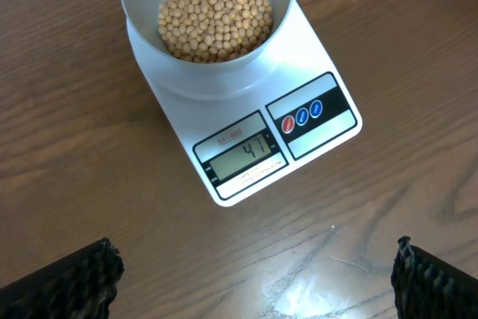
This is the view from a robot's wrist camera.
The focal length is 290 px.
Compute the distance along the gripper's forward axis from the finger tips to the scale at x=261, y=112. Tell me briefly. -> Around 17.3 cm forward.
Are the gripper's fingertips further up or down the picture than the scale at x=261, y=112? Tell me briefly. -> In the picture, the gripper's fingertips appear further down.
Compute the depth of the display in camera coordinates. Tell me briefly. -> About 25.2 cm from the camera.
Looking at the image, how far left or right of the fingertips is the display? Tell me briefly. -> 0.5 cm to the left, more or less.
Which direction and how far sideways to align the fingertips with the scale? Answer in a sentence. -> It's 0.2 cm to the right.
